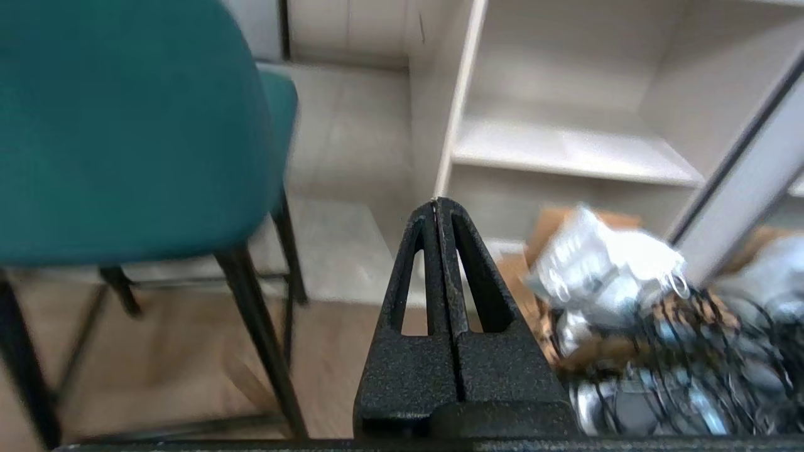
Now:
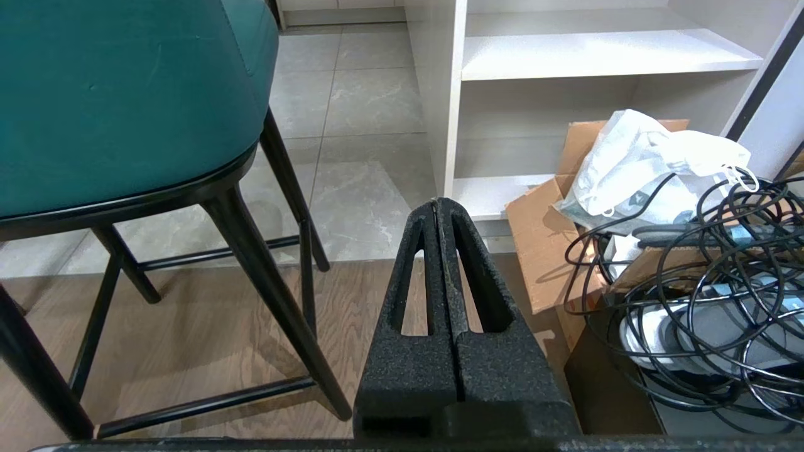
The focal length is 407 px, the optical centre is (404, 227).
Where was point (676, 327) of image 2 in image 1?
[604, 409]
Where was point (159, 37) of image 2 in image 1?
[224, 151]
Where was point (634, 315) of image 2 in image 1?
[572, 395]
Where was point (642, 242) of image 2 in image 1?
[591, 326]
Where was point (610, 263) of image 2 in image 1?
[563, 341]
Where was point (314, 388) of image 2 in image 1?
[279, 421]
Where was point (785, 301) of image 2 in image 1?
[694, 399]
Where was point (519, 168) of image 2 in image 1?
[495, 233]
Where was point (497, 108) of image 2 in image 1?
[481, 175]
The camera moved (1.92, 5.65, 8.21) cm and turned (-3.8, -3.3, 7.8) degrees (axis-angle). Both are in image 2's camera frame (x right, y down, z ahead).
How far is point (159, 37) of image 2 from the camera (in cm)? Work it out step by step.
Same point in image 1: (224, 151)
Lens distortion: small
With the camera's turn undone = (224, 151) rotated by (3.8, 3.3, -7.8) degrees = (239, 148)
Disparity in y = 148 − 37 = 111 px
Pixels from centre = 148 − 227 = -79 px
Depth = (focal length × move down − pixels from centre × move ahead) ÷ disparity = (407 × 5.65 − (-79) × 8.21) ÷ 111 = (2299.55 − (-648.59)) ÷ 111 = 2948.14 ÷ 111 = 26.6 cm
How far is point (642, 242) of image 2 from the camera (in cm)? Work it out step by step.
Same point in image 1: (591, 326)
Lens distortion: small
With the camera's turn undone = (591, 326) rotated by (3.8, 3.3, -7.8) degrees = (628, 272)
Disparity in y = 272 − 242 = 30 px
Pixels from centre = 272 − 227 = 45 px
Depth = (focal length × move down − pixels from centre × move ahead) ÷ disparity = (407 × 5.65 − 45 × 8.21) ÷ 30 = (2299.55 − 369.45) ÷ 30 = 1930.1 ÷ 30 = 64.3 cm
